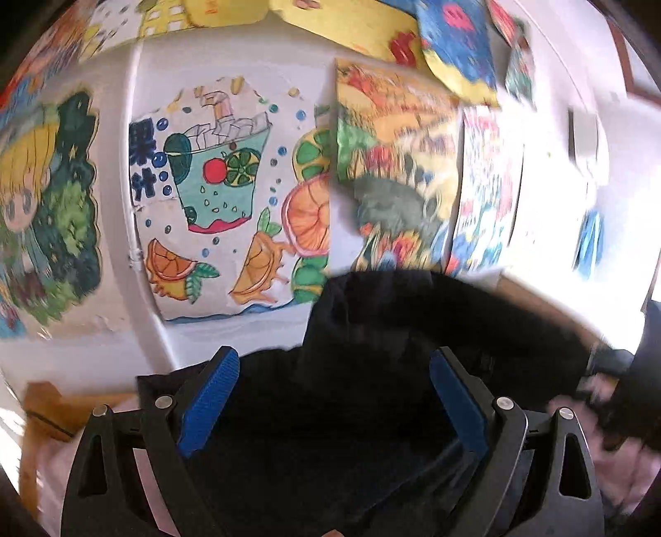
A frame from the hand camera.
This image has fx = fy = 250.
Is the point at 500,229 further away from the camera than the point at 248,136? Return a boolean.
true
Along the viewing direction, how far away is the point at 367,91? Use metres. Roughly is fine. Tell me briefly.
0.28 m, roughly.
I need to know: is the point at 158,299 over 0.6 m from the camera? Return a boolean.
false
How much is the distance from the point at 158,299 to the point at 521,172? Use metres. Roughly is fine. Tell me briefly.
Roughly 0.86 m in a straight line.
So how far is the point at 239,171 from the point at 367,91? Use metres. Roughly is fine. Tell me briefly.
Looks like 0.21 m.
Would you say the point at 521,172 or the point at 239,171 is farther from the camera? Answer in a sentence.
I think the point at 521,172.
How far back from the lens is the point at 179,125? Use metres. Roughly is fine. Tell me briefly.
0.21 m from the camera.
